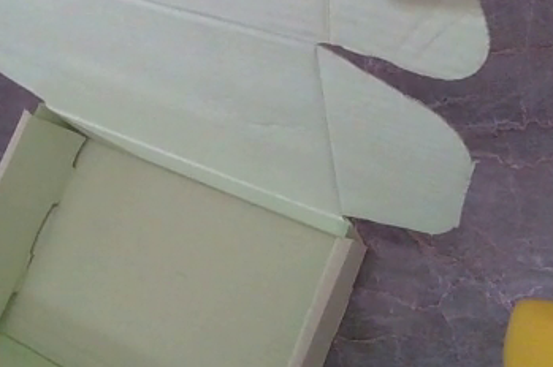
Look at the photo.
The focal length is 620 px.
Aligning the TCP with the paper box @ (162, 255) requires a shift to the left.
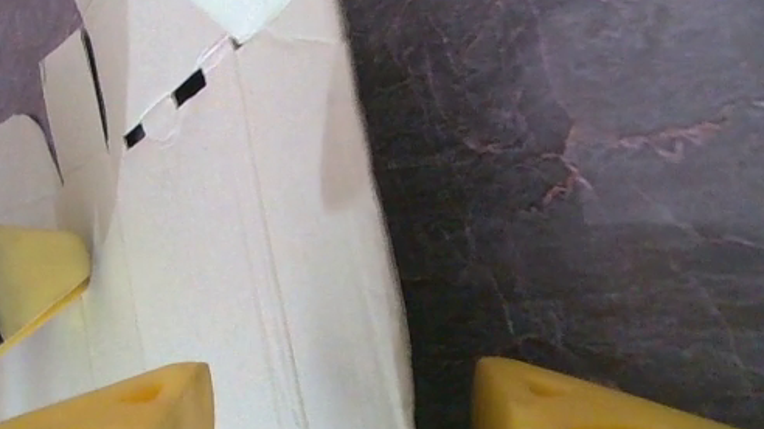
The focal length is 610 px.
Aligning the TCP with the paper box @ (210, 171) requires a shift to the left.
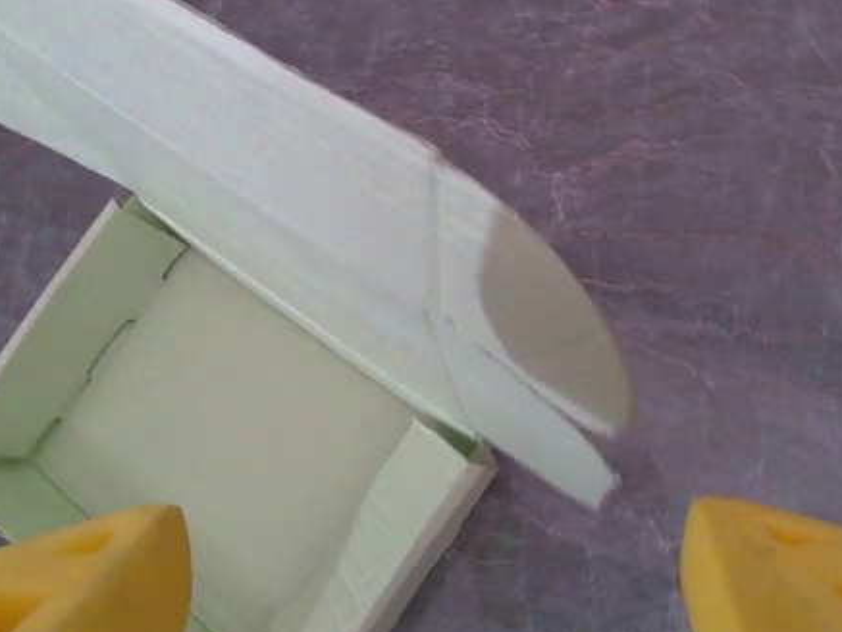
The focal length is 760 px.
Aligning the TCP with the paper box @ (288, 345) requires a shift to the left.
